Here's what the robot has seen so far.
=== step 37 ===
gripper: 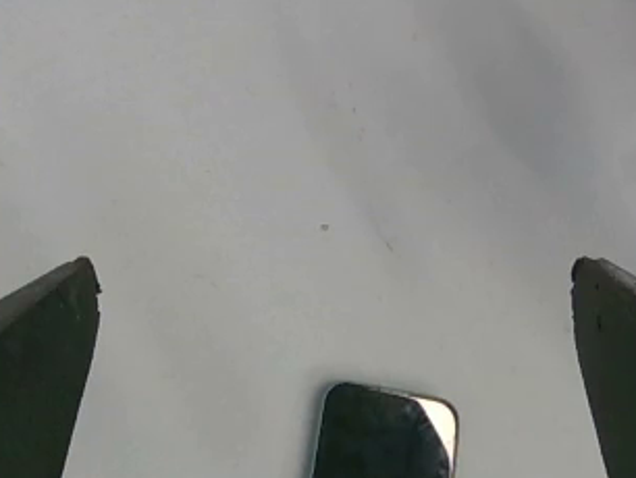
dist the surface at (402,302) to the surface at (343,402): 6 centimeters
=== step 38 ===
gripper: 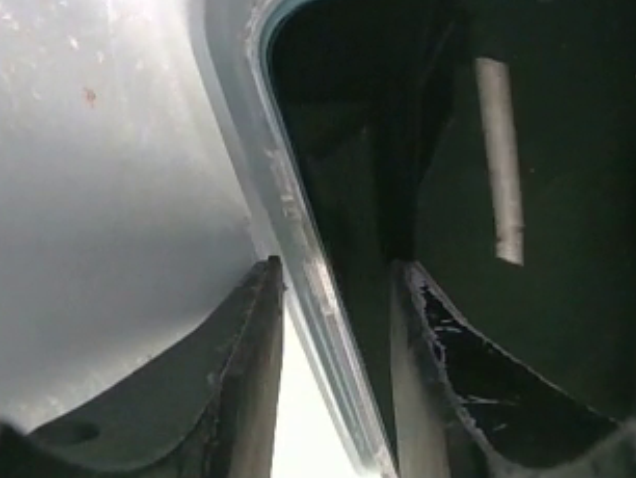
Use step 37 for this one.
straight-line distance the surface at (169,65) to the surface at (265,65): 5 centimeters
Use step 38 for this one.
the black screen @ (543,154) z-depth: 14 centimeters
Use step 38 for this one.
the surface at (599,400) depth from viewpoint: 18 centimeters
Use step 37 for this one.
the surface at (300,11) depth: 46 centimeters
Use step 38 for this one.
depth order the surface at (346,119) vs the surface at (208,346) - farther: The surface at (346,119)
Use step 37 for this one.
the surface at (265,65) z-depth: 45 centimeters
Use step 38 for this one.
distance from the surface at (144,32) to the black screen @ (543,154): 7 centimeters
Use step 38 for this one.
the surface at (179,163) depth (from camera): 13 centimeters
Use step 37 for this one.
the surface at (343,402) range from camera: 40 centimeters
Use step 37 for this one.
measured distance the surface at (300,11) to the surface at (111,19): 11 centimeters
